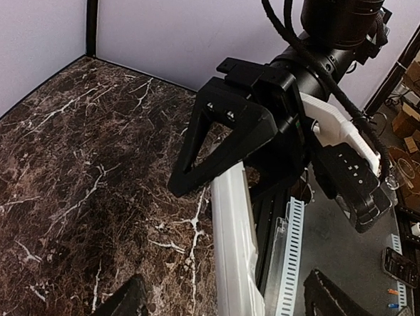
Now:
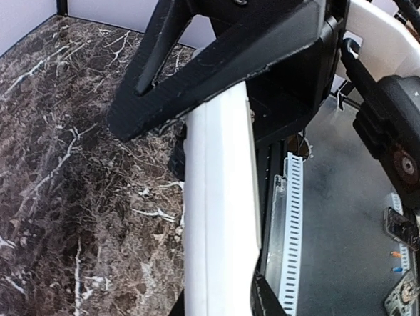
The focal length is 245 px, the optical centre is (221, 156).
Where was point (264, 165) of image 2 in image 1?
[268, 208]
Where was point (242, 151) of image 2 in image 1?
moved
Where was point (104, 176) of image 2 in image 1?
[126, 209]
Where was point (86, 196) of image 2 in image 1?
[109, 226]
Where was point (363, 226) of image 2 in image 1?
[359, 265]
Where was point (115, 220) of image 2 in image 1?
[133, 248]
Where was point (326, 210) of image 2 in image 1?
[324, 250]
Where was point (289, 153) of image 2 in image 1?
[291, 197]
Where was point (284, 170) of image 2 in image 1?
[286, 213]
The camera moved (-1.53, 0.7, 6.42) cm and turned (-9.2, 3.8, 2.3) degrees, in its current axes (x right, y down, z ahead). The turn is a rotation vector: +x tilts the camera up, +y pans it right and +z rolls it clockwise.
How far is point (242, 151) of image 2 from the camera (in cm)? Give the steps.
Same point in image 1: it moved, so can't triangulate
Depth by eye ≈ 7.3 cm
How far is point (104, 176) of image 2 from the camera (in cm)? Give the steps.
Same point in image 1: (126, 209)
Lens distortion: too large to triangulate
Depth by eye ≈ 38.0 cm
